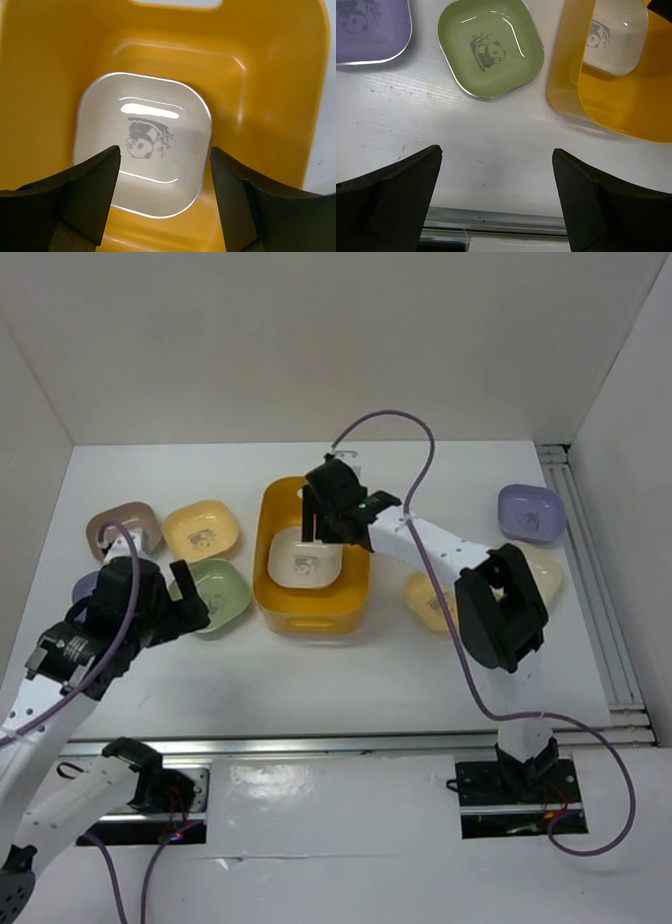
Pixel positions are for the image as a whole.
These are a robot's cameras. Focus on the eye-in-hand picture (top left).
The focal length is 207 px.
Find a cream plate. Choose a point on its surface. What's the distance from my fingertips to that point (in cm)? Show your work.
Where the fingertips would meet: at (164, 150), depth ≈ 14.9 cm
Cream plate: at (144, 102), depth ≈ 23.5 cm
Forward = object depth - fingertip depth = 23.5 - 14.9 = 8.6 cm
Right of the fingertips ≈ -2.6 cm
Down from the fingertips ≈ -4.4 cm
Distance = √(forward² + right² + down²) = √(8.6² + (-2.6)² + (-4.4)²) = 10.0 cm
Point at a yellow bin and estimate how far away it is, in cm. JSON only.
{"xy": [268, 100], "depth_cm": 17.9}
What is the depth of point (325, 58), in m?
0.106
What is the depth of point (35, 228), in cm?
5.8
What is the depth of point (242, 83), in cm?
22.2
